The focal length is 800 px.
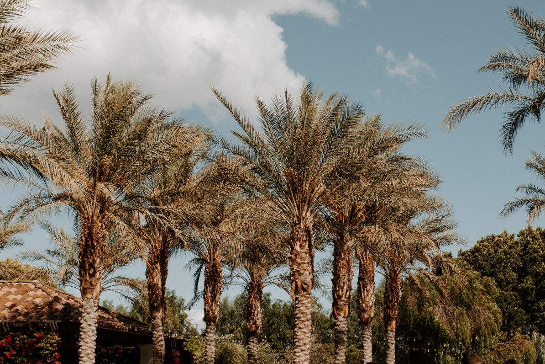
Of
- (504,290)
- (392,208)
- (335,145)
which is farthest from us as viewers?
(504,290)

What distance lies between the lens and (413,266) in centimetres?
2791

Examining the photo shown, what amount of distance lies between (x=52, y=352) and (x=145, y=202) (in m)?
5.36

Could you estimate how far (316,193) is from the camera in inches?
839

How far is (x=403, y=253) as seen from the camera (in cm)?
2478

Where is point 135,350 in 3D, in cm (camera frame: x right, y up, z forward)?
(-554, -696, 3432)

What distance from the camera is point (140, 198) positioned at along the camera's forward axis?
22.5 m

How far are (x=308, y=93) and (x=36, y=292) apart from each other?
11.7m

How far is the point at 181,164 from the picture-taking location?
87.6 feet

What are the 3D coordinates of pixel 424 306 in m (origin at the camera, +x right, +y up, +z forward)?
(6.51, -5.35, 33.67)

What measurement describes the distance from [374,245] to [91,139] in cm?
830

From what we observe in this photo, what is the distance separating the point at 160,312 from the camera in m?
27.8

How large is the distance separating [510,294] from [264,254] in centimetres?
2342

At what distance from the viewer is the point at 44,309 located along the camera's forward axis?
25.3m

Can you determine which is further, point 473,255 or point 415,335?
point 473,255

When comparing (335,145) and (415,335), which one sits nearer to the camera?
(335,145)

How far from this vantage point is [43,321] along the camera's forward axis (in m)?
24.1

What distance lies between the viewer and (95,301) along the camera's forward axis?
21692mm

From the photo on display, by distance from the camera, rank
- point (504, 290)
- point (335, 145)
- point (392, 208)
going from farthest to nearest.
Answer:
1. point (504, 290)
2. point (392, 208)
3. point (335, 145)

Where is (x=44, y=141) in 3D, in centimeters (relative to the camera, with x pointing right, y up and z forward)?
(-541, 98, 2026)

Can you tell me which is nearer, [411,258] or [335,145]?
[335,145]

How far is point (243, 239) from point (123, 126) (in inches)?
227

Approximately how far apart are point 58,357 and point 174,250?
5.14m
